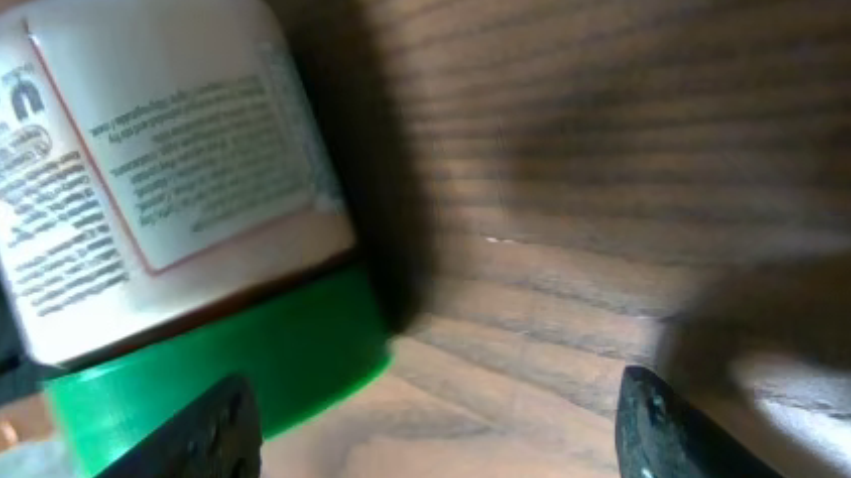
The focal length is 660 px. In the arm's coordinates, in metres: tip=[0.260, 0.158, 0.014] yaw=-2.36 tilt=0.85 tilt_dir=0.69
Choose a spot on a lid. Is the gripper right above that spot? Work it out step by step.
Lid: pixel (303, 341)
Where the gripper would land: (551, 351)
Gap right in the image ≈ -0.030 m
Gap up in the image ≈ 0.001 m
Image right, in the arm's axes = (cos(yaw), sin(yaw)) = (cos(-2.36), sin(-2.36)) = (-0.710, -0.704)
Image up, in the arm's axes = (-sin(yaw), cos(yaw)) = (0.704, -0.710)
Move = gap right · image right + gap up · image up = -0.030 · (-0.710, -0.704) + 0.001 · (0.704, -0.710) = (0.022, 0.020) m
Target = tip + move = (0.260, 0.158) + (0.022, 0.020) = (0.282, 0.178) m
Distance to move = √(0.022² + 0.020²) = 0.030 m
Lined up (within 0.02 m)? 0.030 ≥ 0.02, so no
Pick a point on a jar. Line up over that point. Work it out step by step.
Jar: pixel (156, 184)
Where the gripper would land: (551, 351)
Gap right in the image ≈ -0.047 m
Gap up in the image ≈ 0.030 m
Image right, in the arm's axes = (cos(yaw), sin(yaw)) = (cos(-2.36), sin(-2.36)) = (-0.710, -0.704)
Image up, in the arm's axes = (-sin(yaw), cos(yaw)) = (0.704, -0.710)
Move = gap right · image right + gap up · image up = -0.047 · (-0.710, -0.704) + 0.030 · (0.704, -0.710) = (0.054, 0.012) m
Target = tip + move = (0.260, 0.158) + (0.054, 0.012) = (0.314, 0.170) m
Distance to move = √(0.054² + 0.012²) = 0.055 m
Lined up before the move (within 0.02 m)? 0.055 ≥ 0.02, so no
